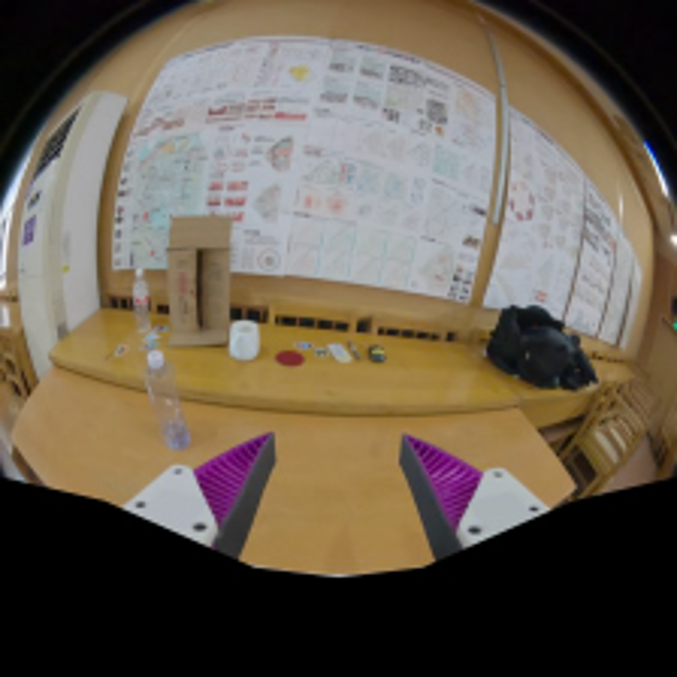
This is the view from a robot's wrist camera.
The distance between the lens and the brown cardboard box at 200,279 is 0.799m.
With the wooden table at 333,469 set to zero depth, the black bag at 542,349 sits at 0.285m.
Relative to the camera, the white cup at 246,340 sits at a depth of 0.711m.
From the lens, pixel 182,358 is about 0.699m away.
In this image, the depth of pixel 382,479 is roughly 0.512m.
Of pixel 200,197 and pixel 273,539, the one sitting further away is pixel 200,197.
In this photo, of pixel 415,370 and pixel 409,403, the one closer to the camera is pixel 409,403.
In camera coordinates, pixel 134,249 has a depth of 0.825m.
